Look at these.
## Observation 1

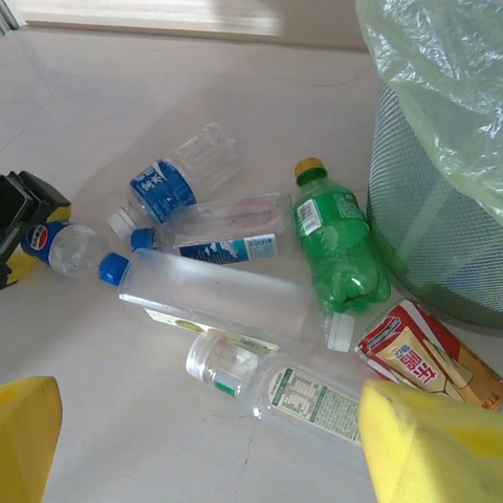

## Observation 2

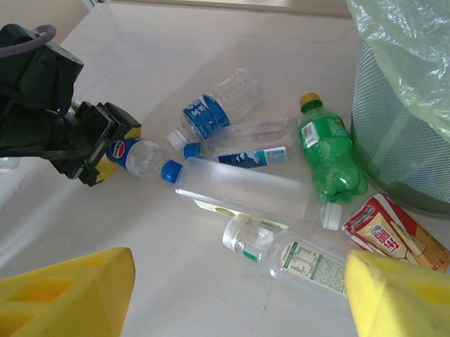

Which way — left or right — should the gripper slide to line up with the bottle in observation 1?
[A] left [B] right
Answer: B
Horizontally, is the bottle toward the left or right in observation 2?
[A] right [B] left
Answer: A
